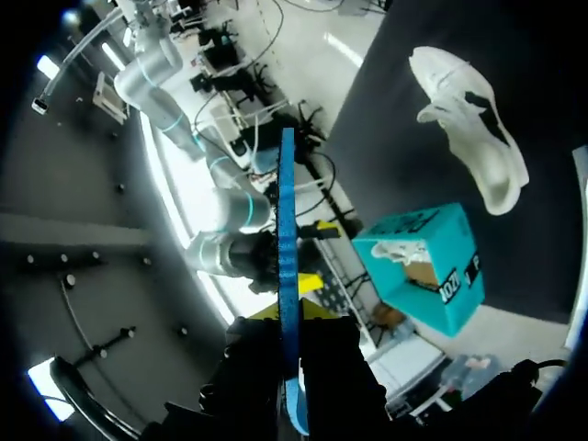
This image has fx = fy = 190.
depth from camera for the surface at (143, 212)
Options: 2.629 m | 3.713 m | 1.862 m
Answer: 2.629 m
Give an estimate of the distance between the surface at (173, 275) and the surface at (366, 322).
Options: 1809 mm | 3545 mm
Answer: 3545 mm
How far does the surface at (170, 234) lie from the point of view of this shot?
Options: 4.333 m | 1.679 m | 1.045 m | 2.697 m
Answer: 2.697 m
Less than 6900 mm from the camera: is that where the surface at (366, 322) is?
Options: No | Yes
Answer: Yes
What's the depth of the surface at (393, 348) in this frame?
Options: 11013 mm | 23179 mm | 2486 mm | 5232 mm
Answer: 2486 mm
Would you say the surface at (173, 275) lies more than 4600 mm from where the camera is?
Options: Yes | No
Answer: No
